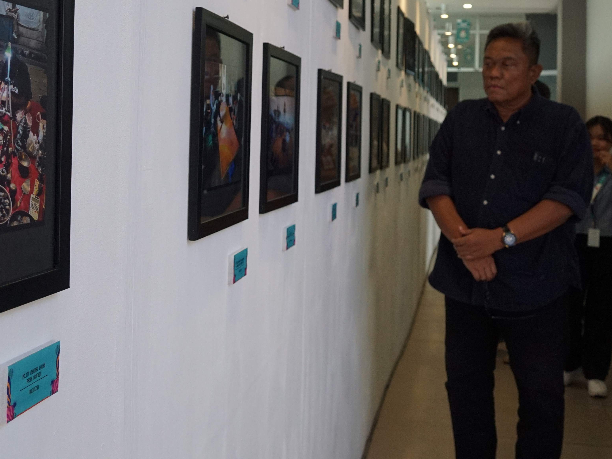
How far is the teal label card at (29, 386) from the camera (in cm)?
111.6
